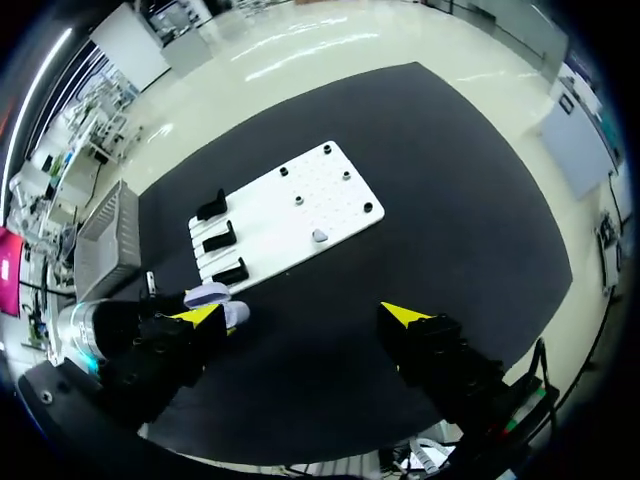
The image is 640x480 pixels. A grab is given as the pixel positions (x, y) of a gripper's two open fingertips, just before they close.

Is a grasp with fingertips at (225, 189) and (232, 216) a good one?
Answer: Yes

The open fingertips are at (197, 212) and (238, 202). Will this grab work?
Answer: Yes

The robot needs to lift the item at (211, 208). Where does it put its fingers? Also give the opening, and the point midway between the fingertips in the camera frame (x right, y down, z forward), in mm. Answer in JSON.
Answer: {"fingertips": [[214, 197], [223, 221]], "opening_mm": 54, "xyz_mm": [-148, -41, 329]}

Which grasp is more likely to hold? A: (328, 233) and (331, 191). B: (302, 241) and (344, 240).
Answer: B

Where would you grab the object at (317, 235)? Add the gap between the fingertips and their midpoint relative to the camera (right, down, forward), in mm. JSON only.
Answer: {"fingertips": [[310, 246], [334, 234]], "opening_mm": 36, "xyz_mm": [19, 9, 279]}

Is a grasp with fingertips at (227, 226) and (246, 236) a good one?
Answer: Yes

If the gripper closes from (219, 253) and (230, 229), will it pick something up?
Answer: No

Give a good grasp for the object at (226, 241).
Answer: [[221, 230], [227, 253]]

